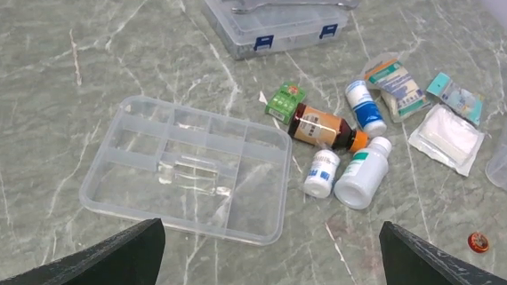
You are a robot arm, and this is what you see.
how much distance between gripper fingers and the small white bottle seen at 317,186
a: 30 centimeters b: 174 centimeters c: 97 centimeters d: 54 centimeters
Answer: a
